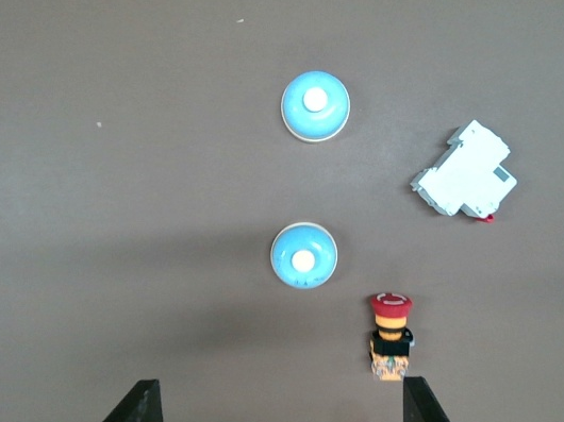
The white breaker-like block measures 80 mm across.
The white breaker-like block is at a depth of 359 mm.
